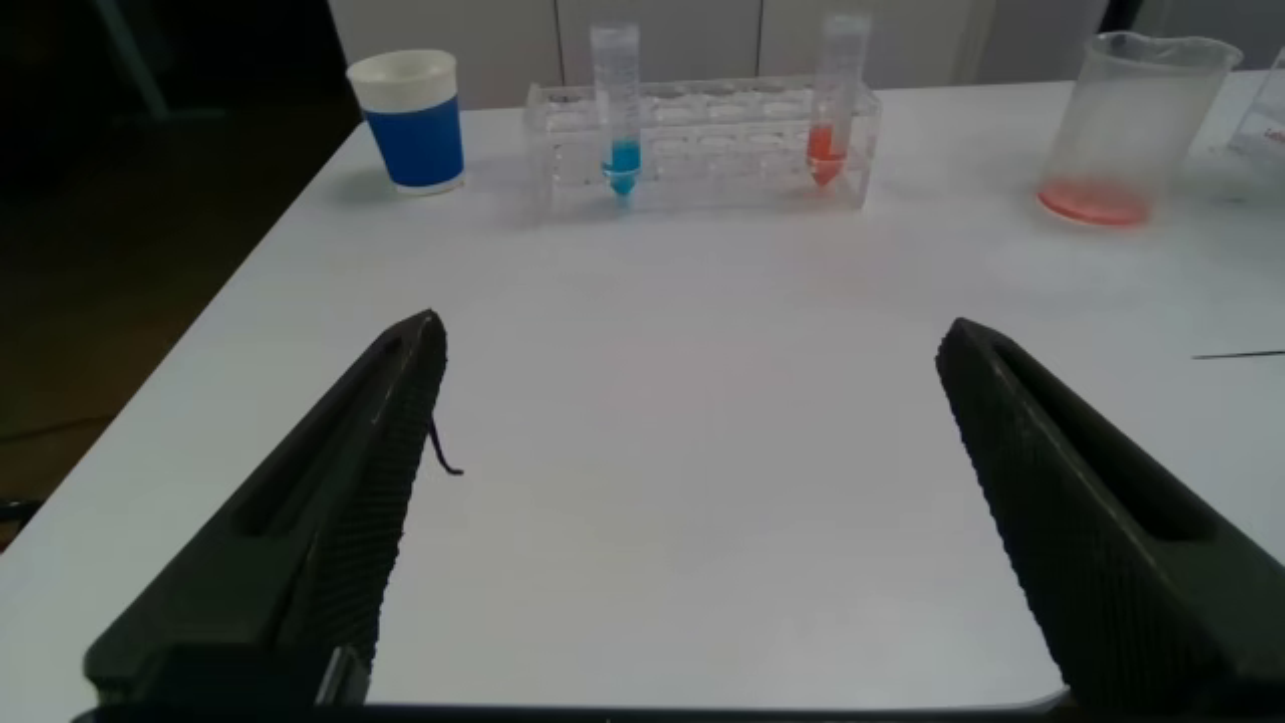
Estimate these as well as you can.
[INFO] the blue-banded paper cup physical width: 64 millimetres
